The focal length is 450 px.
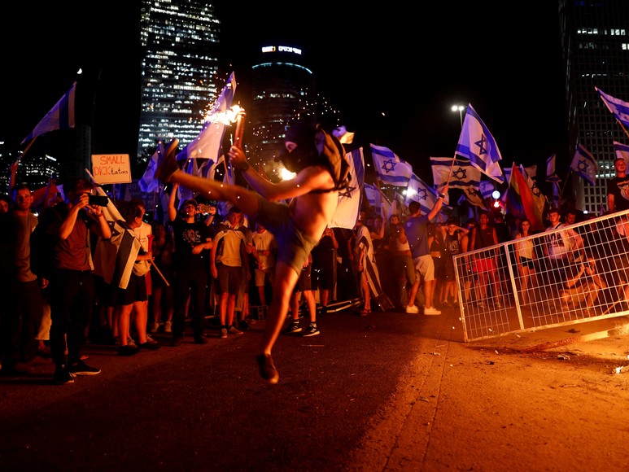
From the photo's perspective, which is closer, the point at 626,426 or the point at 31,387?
the point at 626,426

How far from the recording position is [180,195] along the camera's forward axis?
44.5 feet

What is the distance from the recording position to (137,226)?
23.3 feet

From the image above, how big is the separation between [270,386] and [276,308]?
1.67m

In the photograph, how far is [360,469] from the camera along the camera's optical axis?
2958 mm

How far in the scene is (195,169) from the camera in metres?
12.0

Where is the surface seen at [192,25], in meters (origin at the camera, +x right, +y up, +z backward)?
(-20.44, 35.28, -75.58)

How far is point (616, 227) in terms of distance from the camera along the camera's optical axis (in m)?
6.29

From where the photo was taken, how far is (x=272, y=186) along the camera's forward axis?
3653mm

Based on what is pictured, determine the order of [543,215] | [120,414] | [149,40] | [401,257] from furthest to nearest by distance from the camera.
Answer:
[149,40] > [543,215] > [401,257] > [120,414]

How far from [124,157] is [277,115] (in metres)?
73.7

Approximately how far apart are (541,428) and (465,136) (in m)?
7.12

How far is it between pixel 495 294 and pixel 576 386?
249cm

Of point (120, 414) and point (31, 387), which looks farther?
point (31, 387)

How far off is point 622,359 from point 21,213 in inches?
324

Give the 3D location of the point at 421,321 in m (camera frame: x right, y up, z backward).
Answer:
(2.30, -1.84, -9.50)

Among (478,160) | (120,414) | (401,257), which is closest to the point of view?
(120,414)

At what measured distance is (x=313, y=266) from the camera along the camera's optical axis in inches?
418

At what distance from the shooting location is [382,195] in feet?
48.7

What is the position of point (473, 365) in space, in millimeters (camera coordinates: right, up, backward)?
(2074, -1686, -5755)

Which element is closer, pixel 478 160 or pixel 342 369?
pixel 342 369

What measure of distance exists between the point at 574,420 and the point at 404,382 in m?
1.74

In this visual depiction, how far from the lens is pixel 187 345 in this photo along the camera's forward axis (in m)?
7.55
